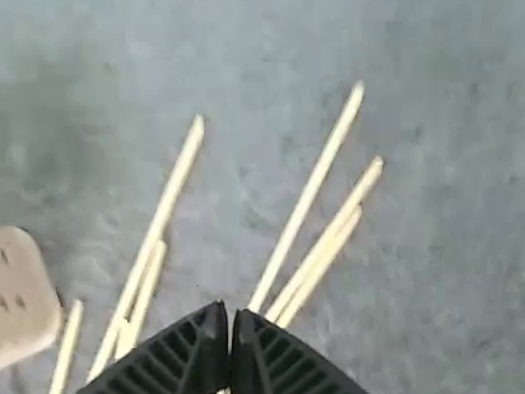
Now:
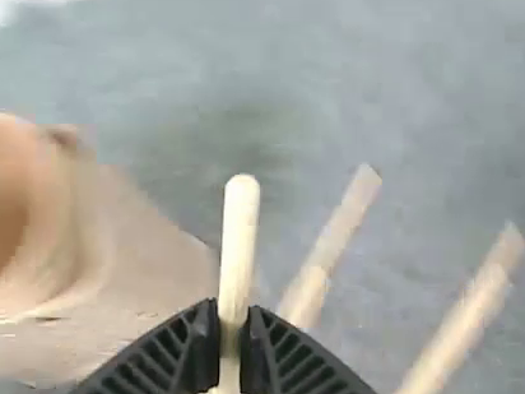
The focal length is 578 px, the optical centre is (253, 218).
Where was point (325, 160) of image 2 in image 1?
[145, 109]
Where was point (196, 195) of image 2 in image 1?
[7, 176]
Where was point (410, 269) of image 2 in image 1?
[257, 220]
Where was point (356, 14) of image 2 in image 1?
out of view
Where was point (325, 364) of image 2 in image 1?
on the gripper
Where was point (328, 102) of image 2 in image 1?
[135, 37]
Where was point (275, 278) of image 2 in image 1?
[116, 257]
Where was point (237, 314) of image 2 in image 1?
moved
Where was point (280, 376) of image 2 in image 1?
on the gripper
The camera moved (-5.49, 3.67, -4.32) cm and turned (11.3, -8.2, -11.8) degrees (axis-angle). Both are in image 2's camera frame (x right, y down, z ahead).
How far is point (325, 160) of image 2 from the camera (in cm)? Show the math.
Match in image 1: (145, 109)
Lens distortion: small
Corrected for the turn = (145, 109) rotated by (-11.3, 8.2, 11.8) degrees = (242, 214)
Disparity in x = 242 − 325 = -83 px
Pixels from centre = 242 − 253 = -11 px
Depth = (focal length × move right − pixels from centre × move ahead) / disparity = (578 × (-5.49) − (-11) × (-4.32)) / (-83) = (-3173.22 − 47.52) / (-83) = -3220.74 / (-83) = 38.8 cm
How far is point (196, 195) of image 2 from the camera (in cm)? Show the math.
Match in image 1: (7, 176)
Lens distortion: small
Corrected for the turn = (7, 176) rotated by (-11.3, 8.2, 11.8) degrees = (101, 250)
Disparity in x = 101 − 196 = -95 px
Pixels from centre = 101 − 253 = -152 px
Depth = (focal length × move right − pixels from centre × move ahead) / disparity = (578 × (-5.49) − (-152) × (-4.32)) / (-95) = (-3173.22 − 656.64) / (-95) = -3829.86 / (-95) = 40.3 cm
